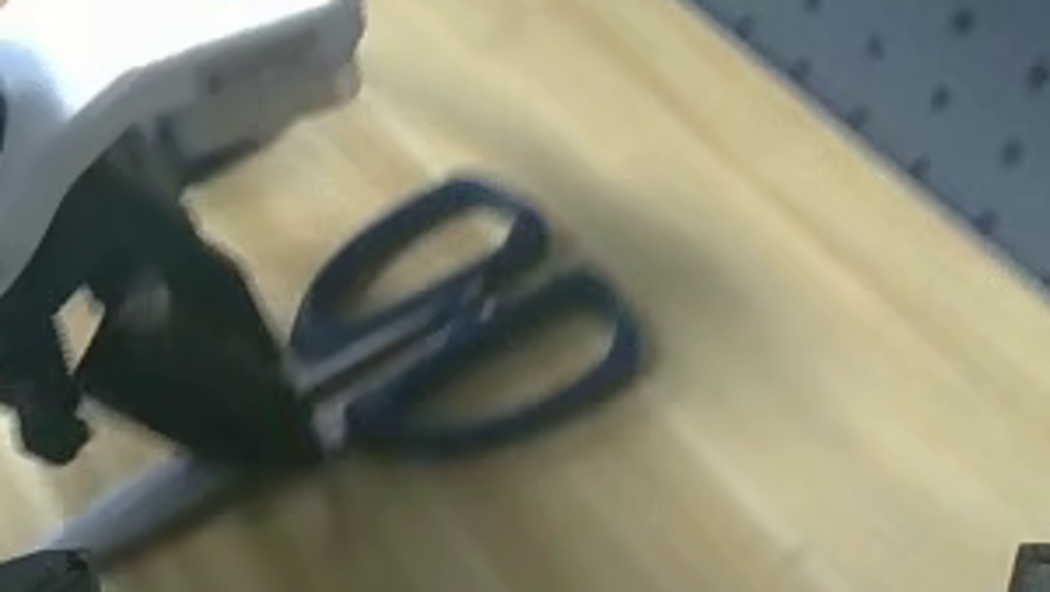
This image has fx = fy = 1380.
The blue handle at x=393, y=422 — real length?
About 8.0 cm.

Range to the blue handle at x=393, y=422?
About 34.3 cm.

